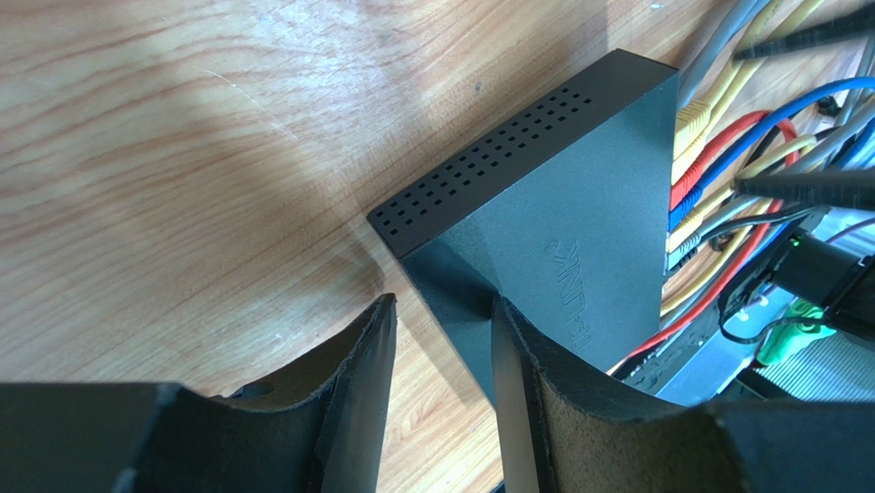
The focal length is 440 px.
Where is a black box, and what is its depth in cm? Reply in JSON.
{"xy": [530, 221], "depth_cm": 13.4}
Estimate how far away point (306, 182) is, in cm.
11.6
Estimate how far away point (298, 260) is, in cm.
12.7
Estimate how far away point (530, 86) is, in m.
0.145
